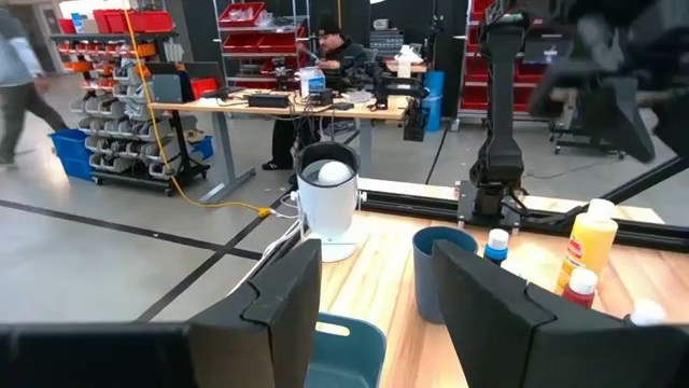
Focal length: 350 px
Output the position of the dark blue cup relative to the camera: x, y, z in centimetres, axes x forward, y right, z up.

(49.3, 12.3, -5.1)

